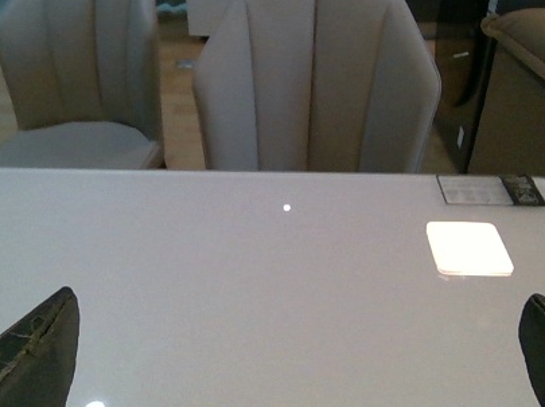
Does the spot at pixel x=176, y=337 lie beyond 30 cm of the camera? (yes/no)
Yes.
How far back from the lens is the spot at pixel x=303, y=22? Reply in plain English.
102 cm from the camera.
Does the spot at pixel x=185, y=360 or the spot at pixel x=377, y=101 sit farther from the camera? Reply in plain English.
The spot at pixel x=377, y=101, I'd say.
